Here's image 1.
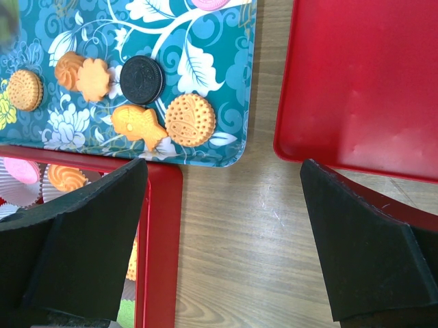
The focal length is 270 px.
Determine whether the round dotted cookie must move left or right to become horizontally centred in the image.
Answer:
right
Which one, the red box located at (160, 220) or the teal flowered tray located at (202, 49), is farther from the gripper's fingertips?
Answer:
the teal flowered tray
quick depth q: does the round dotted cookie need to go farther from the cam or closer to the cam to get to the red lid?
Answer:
closer
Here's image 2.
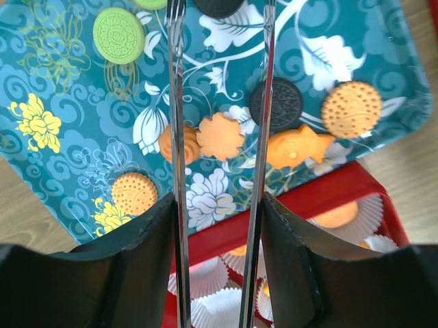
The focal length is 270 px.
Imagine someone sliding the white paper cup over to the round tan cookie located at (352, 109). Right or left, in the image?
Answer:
right
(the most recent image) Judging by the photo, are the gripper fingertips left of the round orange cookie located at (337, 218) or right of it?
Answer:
left
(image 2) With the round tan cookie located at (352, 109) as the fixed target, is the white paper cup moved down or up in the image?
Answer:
up
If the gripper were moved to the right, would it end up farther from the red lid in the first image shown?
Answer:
no
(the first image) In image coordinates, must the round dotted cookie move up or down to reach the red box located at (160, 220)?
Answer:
down
